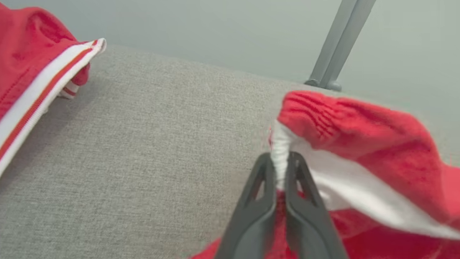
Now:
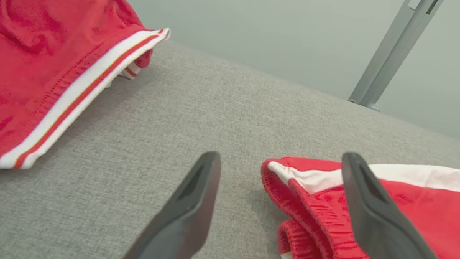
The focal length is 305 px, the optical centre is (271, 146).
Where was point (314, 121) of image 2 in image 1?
[275, 115]
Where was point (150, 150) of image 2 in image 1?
[102, 178]
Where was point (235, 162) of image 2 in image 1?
[196, 176]
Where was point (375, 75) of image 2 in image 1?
[332, 51]
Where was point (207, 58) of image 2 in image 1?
[154, 60]
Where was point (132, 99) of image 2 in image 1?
[75, 122]
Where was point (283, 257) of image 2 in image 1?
out of view
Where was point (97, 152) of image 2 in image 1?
[42, 191]
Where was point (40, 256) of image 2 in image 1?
out of view
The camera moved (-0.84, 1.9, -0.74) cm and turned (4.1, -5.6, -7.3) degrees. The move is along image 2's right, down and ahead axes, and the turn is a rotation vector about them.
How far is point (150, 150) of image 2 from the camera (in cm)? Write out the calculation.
Match in image 1: (102, 178)
Lens distortion: small
With the camera's turn undone = (102, 178) rotated by (-4.1, 5.6, 7.3) degrees = (134, 179)
Parallax in y = 179 − 150 = 29 px
Pixels from centre = 179 − 146 = 33 px
Depth = (focal length × move down − pixels from centre × move ahead) ÷ parallax = (305 × 1.9 − 33 × (-0.74)) ÷ 29 = (579.5 − (-24.42)) ÷ 29 = 603.92 ÷ 29 = 20.8 cm
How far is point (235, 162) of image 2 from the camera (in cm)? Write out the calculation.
Match in image 1: (196, 176)
Lens distortion: small
With the camera's turn undone = (196, 176) rotated by (-4.1, 5.6, 7.3) degrees = (222, 190)
Parallax in y = 190 − 162 = 28 px
Pixels from centre = 190 − 146 = 44 px
Depth = (focal length × move down − pixels from centre × move ahead) ÷ parallax = (305 × 1.9 − 44 × (-0.74)) ÷ 28 = (579.5 − (-32.56)) ÷ 28 = 612.06 ÷ 28 = 21.9 cm
